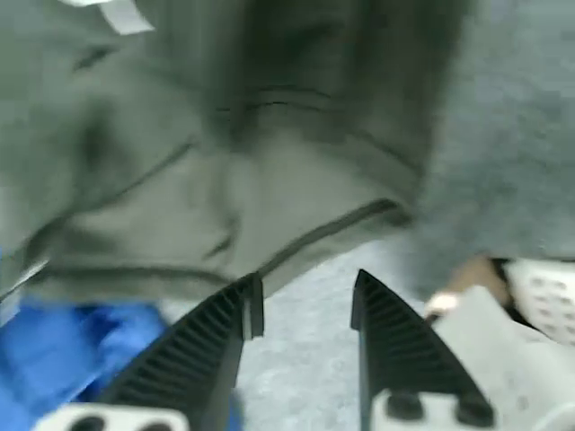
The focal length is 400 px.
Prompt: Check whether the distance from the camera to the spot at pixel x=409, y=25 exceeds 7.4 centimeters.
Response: yes

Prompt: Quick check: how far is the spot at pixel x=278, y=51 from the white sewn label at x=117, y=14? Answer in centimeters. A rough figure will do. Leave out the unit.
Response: 8

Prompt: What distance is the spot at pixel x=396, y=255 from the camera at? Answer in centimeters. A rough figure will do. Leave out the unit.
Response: 21

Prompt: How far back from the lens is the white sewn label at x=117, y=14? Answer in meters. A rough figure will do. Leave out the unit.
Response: 0.19

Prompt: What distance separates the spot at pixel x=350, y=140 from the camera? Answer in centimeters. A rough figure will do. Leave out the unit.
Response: 19

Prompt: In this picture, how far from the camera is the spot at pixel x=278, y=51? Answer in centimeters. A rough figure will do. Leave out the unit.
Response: 18

